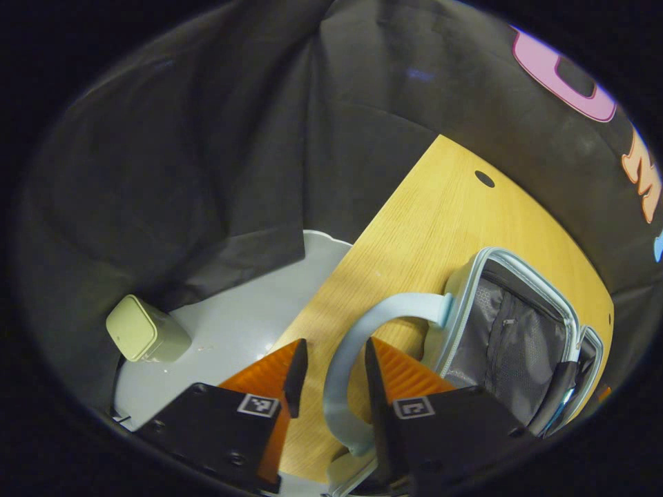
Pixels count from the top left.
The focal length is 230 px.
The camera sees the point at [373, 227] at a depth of 237 mm.
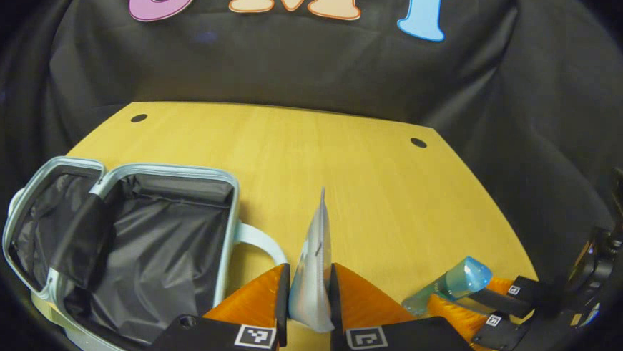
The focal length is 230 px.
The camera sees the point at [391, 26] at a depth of 487 mm.
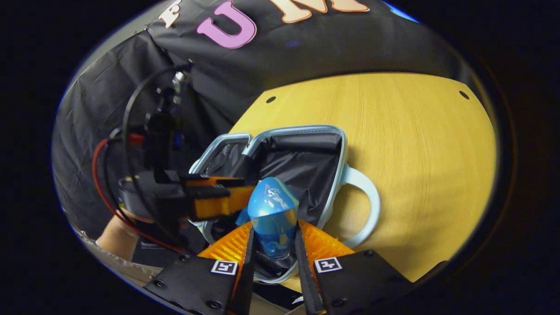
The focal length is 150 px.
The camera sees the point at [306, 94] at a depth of 559 mm.
